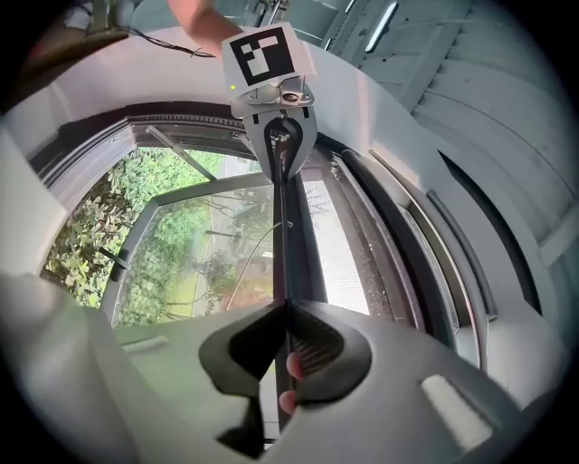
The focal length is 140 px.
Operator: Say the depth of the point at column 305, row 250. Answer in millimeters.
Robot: 140 millimetres
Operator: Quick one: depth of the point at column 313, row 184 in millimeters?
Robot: 472 millimetres
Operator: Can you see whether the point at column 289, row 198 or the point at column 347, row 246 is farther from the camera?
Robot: the point at column 347, row 246
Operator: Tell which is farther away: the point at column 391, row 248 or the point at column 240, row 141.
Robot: the point at column 240, row 141
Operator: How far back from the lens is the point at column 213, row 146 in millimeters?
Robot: 384 millimetres
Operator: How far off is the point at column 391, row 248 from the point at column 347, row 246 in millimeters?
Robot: 113 millimetres
